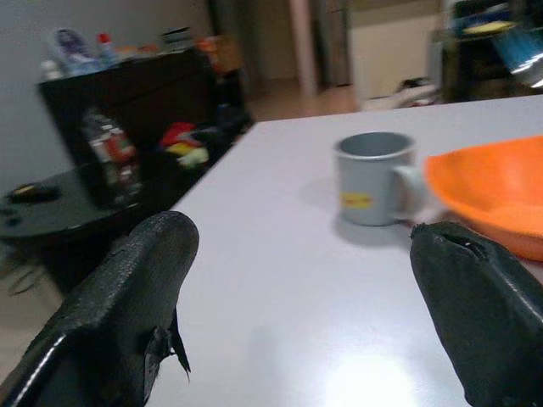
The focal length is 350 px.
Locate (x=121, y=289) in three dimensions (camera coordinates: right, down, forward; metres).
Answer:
(-0.027, 0.015, 0.062)

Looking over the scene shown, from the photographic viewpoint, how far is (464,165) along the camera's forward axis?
35.2cm

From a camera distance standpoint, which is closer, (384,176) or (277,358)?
(277,358)

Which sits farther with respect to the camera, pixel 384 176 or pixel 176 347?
pixel 384 176

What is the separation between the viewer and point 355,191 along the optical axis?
34.5 centimetres

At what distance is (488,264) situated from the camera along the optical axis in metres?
0.07

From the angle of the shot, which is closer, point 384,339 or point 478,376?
point 478,376

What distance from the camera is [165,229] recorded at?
3.36 inches

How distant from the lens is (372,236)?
13.40 inches

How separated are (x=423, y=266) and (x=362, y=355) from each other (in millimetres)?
161

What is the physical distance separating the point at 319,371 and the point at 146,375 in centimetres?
18.0

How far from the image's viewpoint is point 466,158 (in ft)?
1.17

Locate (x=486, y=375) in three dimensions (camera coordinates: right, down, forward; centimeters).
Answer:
(4.2, 3.4, 6.8)

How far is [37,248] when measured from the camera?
1.01 m

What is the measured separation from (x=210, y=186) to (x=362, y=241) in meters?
0.26

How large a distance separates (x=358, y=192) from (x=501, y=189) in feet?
0.47

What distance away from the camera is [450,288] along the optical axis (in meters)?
0.08

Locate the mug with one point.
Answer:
[372,176]
